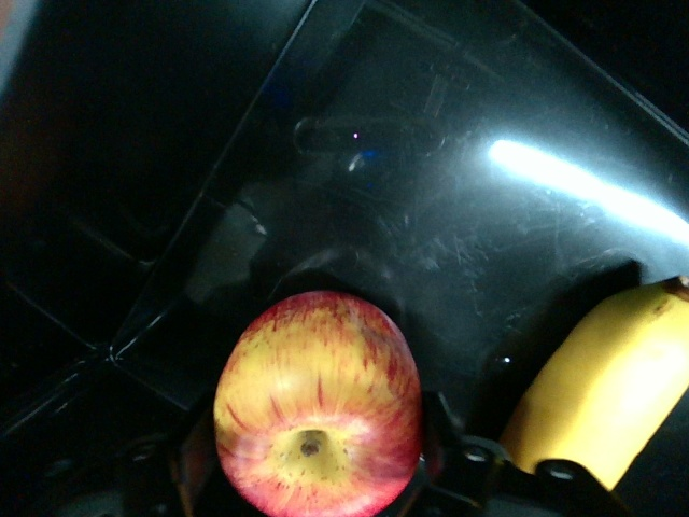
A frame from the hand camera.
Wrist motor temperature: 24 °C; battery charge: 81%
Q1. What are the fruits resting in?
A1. A shiny black bin

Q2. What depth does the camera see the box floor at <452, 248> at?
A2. 16.8 centimetres

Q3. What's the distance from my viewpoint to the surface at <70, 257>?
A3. 11.5 centimetres

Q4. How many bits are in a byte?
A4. Eight

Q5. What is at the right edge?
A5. A banana

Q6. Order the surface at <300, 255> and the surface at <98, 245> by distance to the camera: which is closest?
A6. the surface at <98, 245>

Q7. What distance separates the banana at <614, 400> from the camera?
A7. 14.4 centimetres

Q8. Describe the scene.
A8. A red and yellow apple sits near the bottom center of a dark, shiny bin, with a banana to its right. A bright streak of light reflects off the bin's floor. Parts of a dark gripper show along the bottom edge.

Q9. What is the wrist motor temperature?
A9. 24 °C

